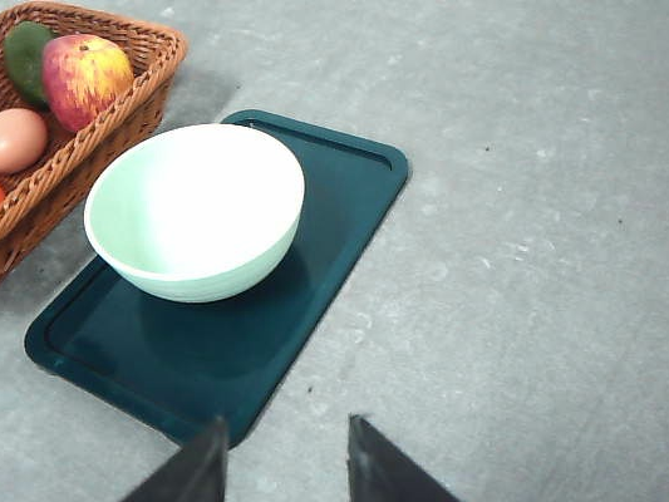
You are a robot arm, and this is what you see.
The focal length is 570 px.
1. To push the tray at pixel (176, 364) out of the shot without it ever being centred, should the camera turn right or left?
right
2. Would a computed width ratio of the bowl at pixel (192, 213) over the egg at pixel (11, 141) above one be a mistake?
no
